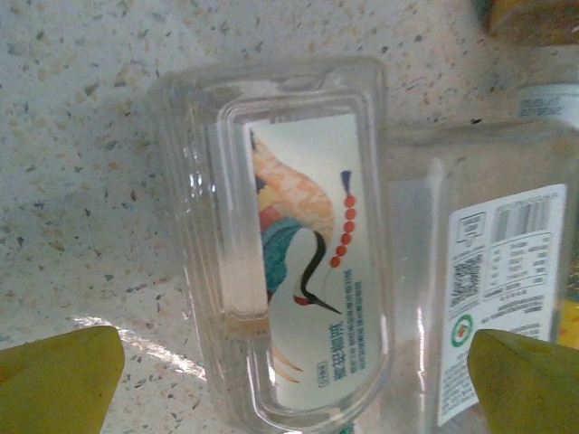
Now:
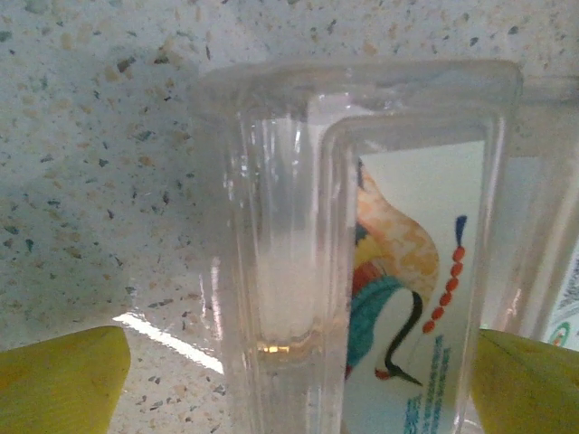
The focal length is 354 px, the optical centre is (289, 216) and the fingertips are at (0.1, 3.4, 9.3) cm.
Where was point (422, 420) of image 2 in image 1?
[347, 346]
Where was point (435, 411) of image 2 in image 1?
[359, 339]
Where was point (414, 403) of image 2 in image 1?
[337, 330]
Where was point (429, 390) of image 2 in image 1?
[348, 318]
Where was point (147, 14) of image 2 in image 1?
[106, 48]
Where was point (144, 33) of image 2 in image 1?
[104, 63]
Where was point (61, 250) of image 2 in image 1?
[47, 244]
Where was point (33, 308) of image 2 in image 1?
[26, 296]
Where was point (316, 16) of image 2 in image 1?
[245, 40]
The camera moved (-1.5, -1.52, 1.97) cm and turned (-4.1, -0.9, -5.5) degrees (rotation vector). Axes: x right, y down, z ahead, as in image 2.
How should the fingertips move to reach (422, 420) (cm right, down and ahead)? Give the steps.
Match in image 1: (347, 346)
Lens distortion: small
Corrected for the turn = (347, 346) rotated by (4.1, 0.9, 5.5) degrees = (340, 323)
Disparity in y = 323 - 420 = -97 px
Pixels from centre = 323 - 216 = 107 px
Depth = (focal length × move down - pixels from centre × move ahead) / disparity = (354 × (-1.52) - 107 × 1.97) / (-97) = (-538.08 - 210.79) / (-97) = -748.87 / (-97) = 7.7 cm
Right of the camera = (x - centre x) × depth / focal length = (422 - 289) × 7.7 / 354 = 2.9 cm
Down from the camera = (y - centre y) × depth / focal length = (420 - 216) × 7.7 / 354 = 4.4 cm
Offset = (right, down, depth) - fingertips = (2.9, 4.4, 7.7) - (0.1, 3.4, 9.3) = (2.8, 1.0, -1.6) cm
If I closed now, would that point be between the fingertips? maybe
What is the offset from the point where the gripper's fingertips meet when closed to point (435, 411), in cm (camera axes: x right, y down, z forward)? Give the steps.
Match in image 1: (359, 339)
Lens distortion: small
Corrected for the turn = (359, 339) rotated by (4.1, 0.9, 5.5) degrees = (352, 318)
Disparity in y = 318 - 411 = -93 px
Pixels from centre = 318 - 216 = 102 px
Depth = (focal length × move down - pixels from centre × move ahead) / disparity = (354 × (-1.52) - 102 × 1.97) / (-93) = (-538.08 - 200.94) / (-93) = -739.02 / (-93) = 7.9 cm
Right of the camera = (x - centre x) × depth / focal length = (435 - 289) × 7.9 / 354 = 3.3 cm
Down from the camera = (y - centre y) × depth / focal length = (411 - 216) × 7.9 / 354 = 4.4 cm
Offset = (right, down, depth) - fingertips = (3.3, 4.4, 7.9) - (0.1, 3.4, 9.3) = (3.2, 1.0, -1.4) cm
If I closed now, would that point be between the fingertips? maybe
